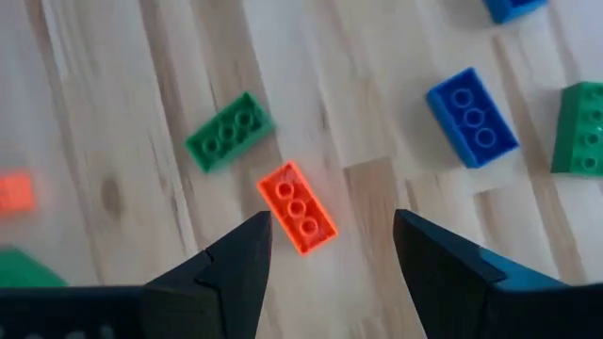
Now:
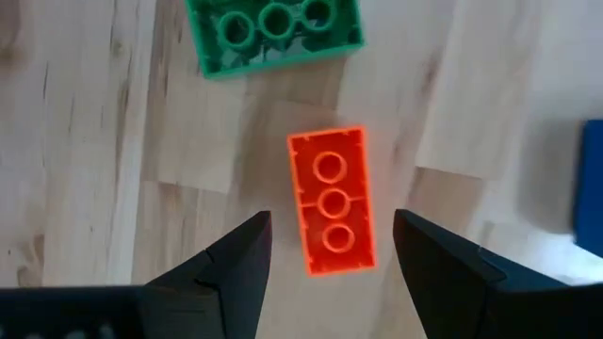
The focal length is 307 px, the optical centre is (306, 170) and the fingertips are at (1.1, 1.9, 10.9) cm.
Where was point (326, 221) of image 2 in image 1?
[298, 220]
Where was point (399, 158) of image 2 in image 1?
[330, 167]
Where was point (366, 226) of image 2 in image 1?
[320, 213]
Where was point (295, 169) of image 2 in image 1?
[268, 198]
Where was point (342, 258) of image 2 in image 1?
[315, 237]
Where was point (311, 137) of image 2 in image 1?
[268, 179]
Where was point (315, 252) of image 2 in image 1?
[298, 240]
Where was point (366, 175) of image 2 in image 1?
[304, 185]
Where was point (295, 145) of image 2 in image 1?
[263, 186]
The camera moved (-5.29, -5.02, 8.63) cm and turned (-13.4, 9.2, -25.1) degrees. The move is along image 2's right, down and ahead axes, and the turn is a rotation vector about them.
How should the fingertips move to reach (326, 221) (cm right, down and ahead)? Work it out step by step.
In image 1: (298, 220)
Lens distortion: small
With the camera's turn undone = (298, 220) rotated by (13.4, -9.2, 25.1) degrees = (244, 131)
Parallax in y = 131 − 221 = -90 px
Pixels from centre = 131 − 170 = -39 px
Depth = (focal length × move down − pixels from centre × move ahead) ÷ parallax = (307 × (-5.02) − (-39) × 8.63) ÷ (-90) = (-1541.14 − (-336.57)) ÷ (-90) = -1204.57 ÷ (-90) = 13.4 cm
Right of the camera = (x − centre x) × depth ÷ focal length = (326 − 306) × 13.4 ÷ 307 = 0.9 cm
Down from the camera = (y − centre y) × depth ÷ focal length = (221 − 170) × 13.4 ÷ 307 = 2.2 cm
From the fingertips = (right, down, depth) − fingertips = (0.9, 2.2, 13.4) − (1.1, 1.9, 10.9) = (-0.2, 0.3, 2.5) cm
Between the fingers? no
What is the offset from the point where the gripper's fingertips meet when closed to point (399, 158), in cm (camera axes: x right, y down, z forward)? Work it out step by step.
In image 1: (330, 167)
Lens distortion: small
With the camera's turn undone = (330, 167) rotated by (13.4, -9.2, 25.1) degrees = (297, 96)
Parallax in x = 297 − 399 = -102 px
Pixels from centre = 297 − 306 = -9 px
Depth = (focal length × move right − pixels from centre × move ahead) ÷ parallax = (307 × (-5.29) − (-9) × 8.63) ÷ (-102) = (-1624.03 − (-77.67)) ÷ (-102) = -1546.36 ÷ (-102) = 15.2 cm
Right of the camera = (x − centre x) × depth ÷ focal length = (399 − 306) × 15.2 ÷ 307 = 4.6 cm
Down from the camera = (y − centre y) × depth ÷ focal length = (158 − 170) × 15.2 ÷ 307 = -0.6 cm
From the fingertips = (right, down, depth) − fingertips = (4.6, -0.6, 15.2) − (1.1, 1.9, 10.9) = (3.5, -2.5, 4.3) cm
Between the fingers? no
